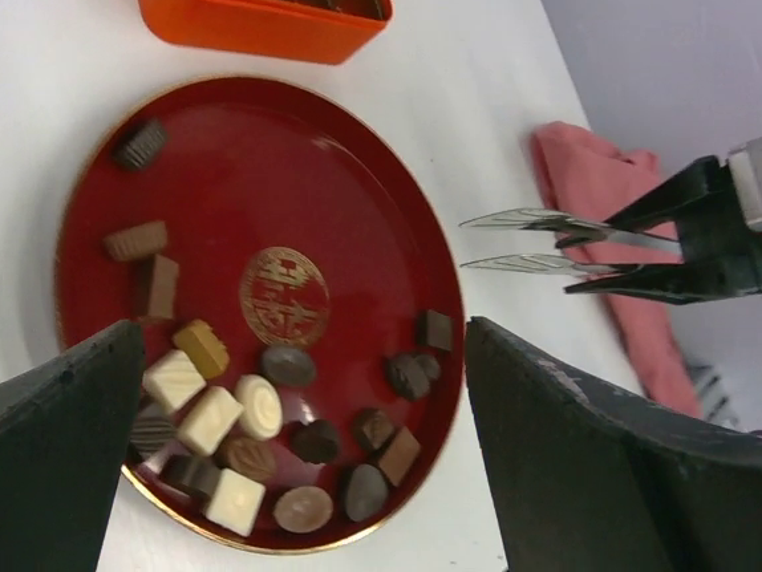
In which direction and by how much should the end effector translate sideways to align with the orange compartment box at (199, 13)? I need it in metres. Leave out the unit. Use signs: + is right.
-0.07

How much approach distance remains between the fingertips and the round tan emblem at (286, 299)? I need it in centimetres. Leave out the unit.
14

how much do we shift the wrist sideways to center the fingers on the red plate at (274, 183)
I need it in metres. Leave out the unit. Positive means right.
-0.02

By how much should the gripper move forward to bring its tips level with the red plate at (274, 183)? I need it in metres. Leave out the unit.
0.21

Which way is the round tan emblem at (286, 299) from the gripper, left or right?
left

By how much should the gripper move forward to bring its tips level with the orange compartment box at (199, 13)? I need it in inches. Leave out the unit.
11

